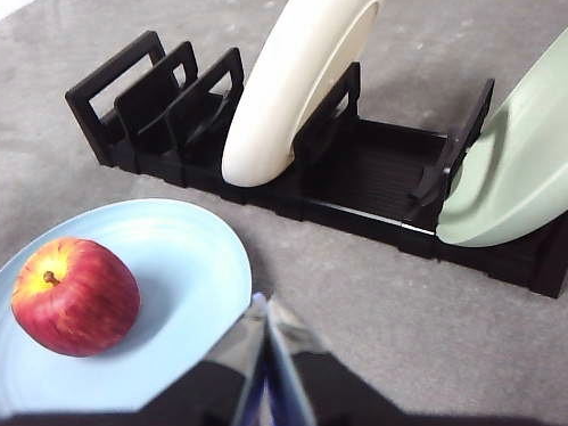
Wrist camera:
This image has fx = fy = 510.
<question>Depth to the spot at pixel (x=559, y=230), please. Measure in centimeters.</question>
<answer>Around 28.8 centimetres.</answer>
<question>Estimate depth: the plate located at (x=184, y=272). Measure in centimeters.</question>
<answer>Around 37.3 centimetres.</answer>
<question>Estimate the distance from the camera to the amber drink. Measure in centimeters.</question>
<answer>I can't see the amber drink here.</answer>
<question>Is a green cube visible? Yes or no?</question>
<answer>No.</answer>
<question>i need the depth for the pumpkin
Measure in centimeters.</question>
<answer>The camera can't see the pumpkin from here.</answer>
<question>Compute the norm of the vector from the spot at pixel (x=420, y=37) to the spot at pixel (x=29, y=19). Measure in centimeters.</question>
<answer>Around 59.4 centimetres.</answer>
